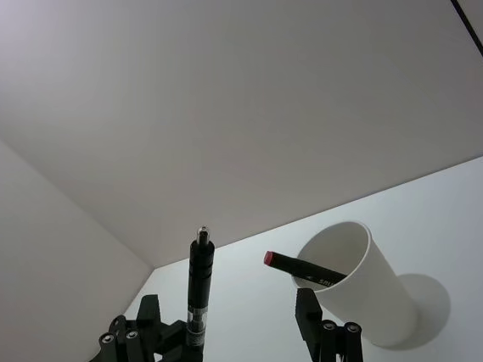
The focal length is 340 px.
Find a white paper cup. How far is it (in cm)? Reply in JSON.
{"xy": [371, 298], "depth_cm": 29.8}
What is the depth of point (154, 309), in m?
0.169
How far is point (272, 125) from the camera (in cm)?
52.8
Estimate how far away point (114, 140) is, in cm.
71.7
